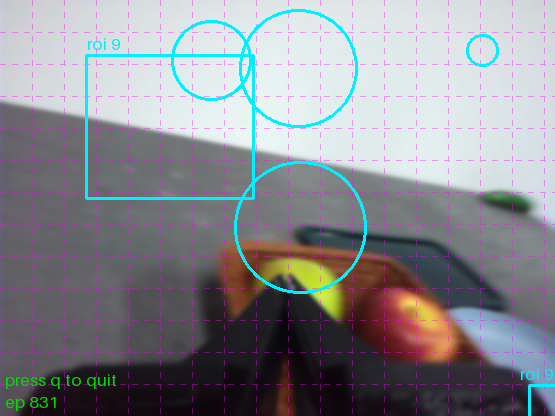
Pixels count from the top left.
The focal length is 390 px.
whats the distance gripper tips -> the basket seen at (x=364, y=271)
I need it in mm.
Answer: 274 mm
